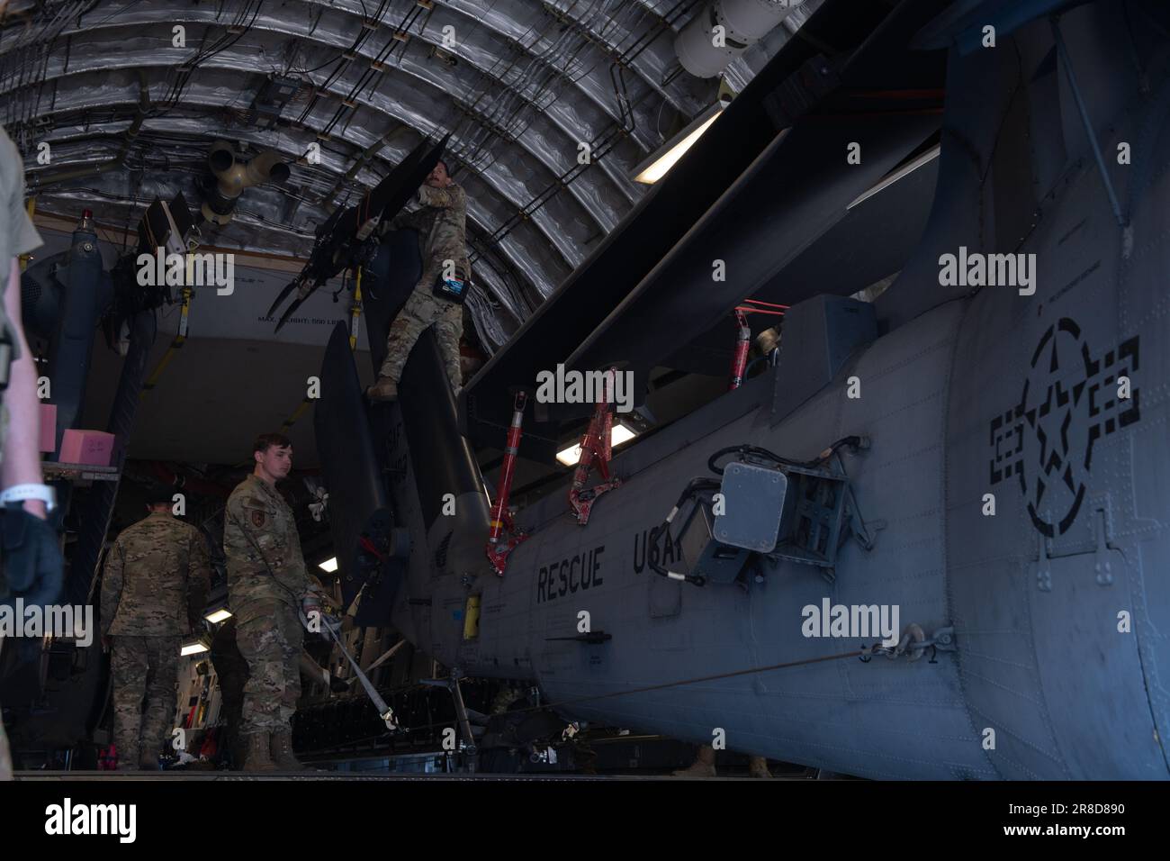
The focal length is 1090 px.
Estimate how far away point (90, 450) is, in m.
7.230
